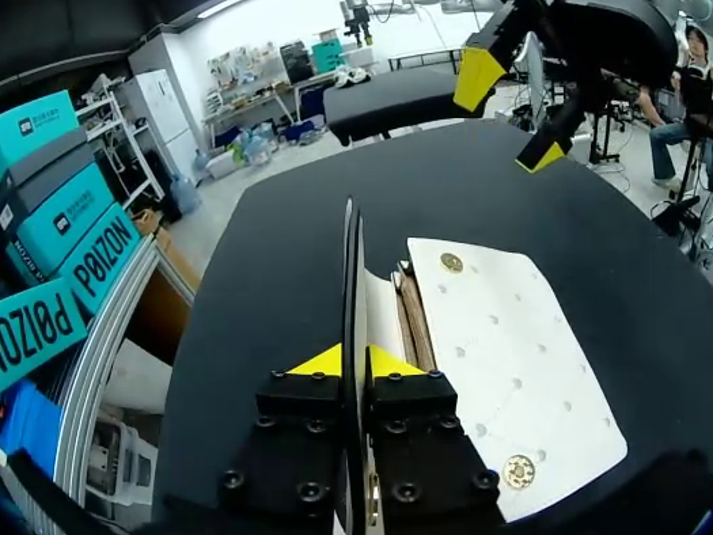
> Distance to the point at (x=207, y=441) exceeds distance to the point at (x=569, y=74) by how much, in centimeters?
My estimate is 9.9 cm.
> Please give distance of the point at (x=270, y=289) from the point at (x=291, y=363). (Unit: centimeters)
Just about 12.8 cm.
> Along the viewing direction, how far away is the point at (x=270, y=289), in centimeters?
Roughly 38.2 cm.
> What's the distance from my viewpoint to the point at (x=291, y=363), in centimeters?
Looks like 28.6 cm.
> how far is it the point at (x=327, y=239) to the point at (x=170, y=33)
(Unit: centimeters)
The distance is about 500.5 cm.
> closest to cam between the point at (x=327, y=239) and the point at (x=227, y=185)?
Should be the point at (x=327, y=239).
